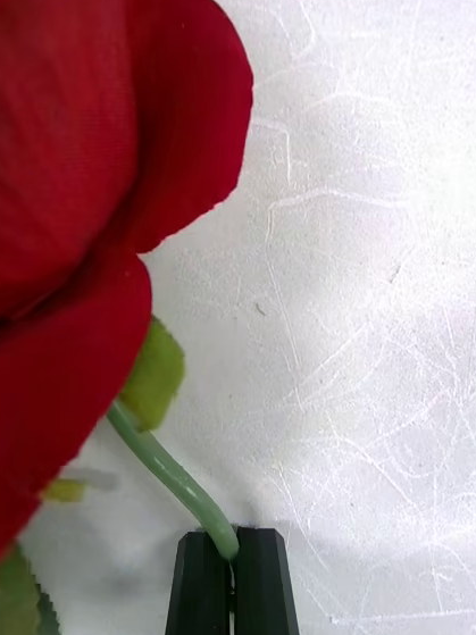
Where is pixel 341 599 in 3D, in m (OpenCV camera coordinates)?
(0.024, 0.067, 0.105)

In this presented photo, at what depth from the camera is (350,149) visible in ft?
0.276

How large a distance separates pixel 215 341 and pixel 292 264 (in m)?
0.022

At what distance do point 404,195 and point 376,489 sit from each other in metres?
0.063

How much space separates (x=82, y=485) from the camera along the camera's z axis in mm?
95

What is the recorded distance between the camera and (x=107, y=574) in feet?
0.328

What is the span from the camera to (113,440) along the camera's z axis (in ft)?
0.305

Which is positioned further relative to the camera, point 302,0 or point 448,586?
point 448,586

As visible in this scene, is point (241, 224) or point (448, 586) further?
point (448, 586)

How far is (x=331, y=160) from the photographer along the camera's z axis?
8.4 centimetres

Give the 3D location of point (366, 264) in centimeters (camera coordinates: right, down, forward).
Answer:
(2.5, -1.1, 8.9)

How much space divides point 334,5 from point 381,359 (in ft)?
0.218

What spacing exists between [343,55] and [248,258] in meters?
0.040

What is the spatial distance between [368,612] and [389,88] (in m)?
0.116

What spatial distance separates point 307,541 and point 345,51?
0.101 meters

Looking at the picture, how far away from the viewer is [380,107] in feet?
0.272

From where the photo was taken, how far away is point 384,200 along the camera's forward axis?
8.7 centimetres

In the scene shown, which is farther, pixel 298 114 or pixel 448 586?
pixel 448 586

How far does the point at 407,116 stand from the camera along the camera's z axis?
0.084 meters

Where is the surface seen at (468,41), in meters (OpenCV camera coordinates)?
(0.042, -0.050, 0.082)

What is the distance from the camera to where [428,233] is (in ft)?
0.291
